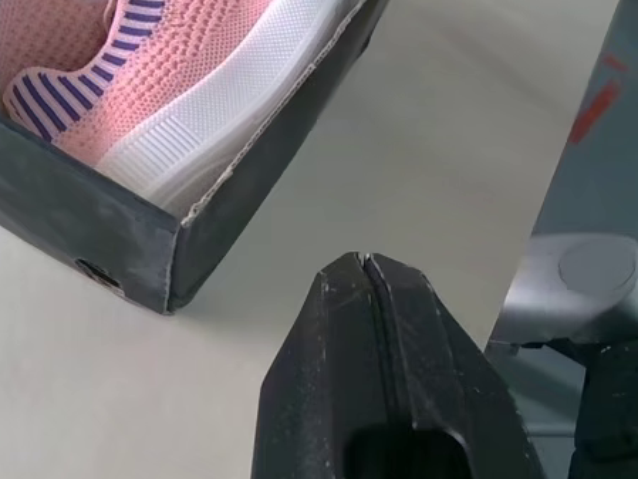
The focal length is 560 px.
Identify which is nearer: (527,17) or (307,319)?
(307,319)

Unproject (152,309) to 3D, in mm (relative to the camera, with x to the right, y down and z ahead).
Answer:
(-58, 24, 194)

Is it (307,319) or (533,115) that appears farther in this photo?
(533,115)

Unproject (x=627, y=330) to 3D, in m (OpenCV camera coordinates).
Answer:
(0.218, 0.065, 0.393)

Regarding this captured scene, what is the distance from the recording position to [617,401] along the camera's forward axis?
34.5cm

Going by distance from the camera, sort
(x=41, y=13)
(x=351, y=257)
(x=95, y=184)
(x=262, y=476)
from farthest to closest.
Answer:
1. (x=41, y=13)
2. (x=95, y=184)
3. (x=351, y=257)
4. (x=262, y=476)

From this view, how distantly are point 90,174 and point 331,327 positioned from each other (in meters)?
0.09

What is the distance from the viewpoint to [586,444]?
1.151 ft

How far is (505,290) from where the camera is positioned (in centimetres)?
24.4

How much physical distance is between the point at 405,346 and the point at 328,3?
0.15 metres

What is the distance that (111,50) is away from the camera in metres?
0.17

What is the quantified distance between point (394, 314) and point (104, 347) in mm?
146

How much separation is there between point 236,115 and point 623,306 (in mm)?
340

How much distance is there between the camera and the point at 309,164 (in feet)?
0.81

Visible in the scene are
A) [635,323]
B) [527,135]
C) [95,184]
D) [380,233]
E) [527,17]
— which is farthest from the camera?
[635,323]

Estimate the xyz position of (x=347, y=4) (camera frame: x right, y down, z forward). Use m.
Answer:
(0.010, -0.081, 0.193)

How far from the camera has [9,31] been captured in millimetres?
172

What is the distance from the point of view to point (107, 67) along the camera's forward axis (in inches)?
6.84

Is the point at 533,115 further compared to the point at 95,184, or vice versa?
the point at 533,115

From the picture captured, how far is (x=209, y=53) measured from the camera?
17.7 cm

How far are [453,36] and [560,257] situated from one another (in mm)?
206

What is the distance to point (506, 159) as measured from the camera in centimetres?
27.9

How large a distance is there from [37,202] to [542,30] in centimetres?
29.8
